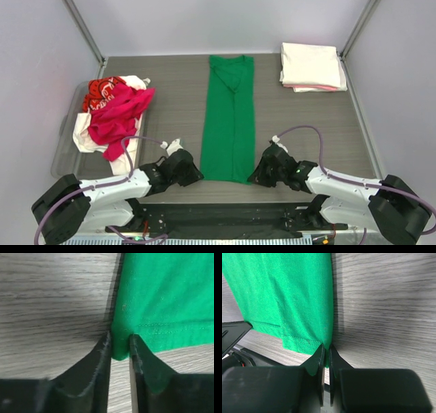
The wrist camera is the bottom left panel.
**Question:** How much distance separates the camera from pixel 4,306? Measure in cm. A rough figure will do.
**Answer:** 12

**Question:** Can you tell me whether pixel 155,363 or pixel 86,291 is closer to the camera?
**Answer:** pixel 155,363

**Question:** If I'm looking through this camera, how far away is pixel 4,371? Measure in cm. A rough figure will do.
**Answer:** 13

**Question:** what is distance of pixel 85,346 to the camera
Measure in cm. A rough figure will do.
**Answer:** 15

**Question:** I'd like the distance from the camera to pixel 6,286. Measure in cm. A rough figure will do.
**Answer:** 11

